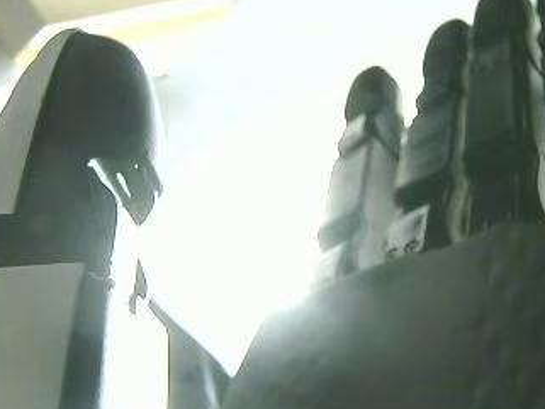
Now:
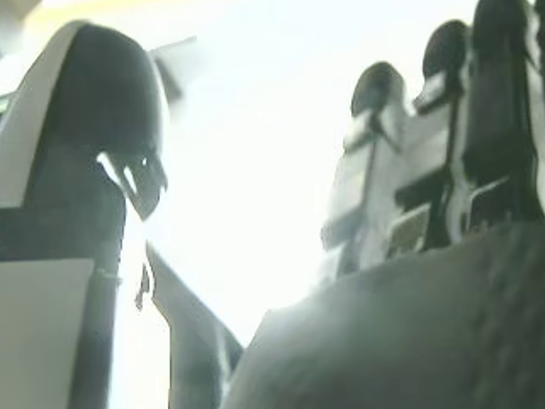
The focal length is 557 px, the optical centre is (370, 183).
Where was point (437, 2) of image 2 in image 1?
[392, 33]
